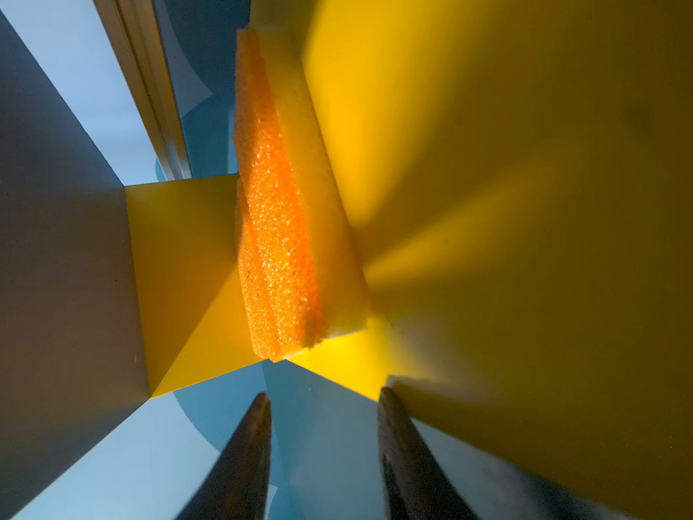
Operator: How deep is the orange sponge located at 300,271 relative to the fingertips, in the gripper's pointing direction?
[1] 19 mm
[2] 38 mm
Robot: 1
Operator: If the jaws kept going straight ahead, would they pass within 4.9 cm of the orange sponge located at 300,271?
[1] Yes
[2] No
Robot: 1
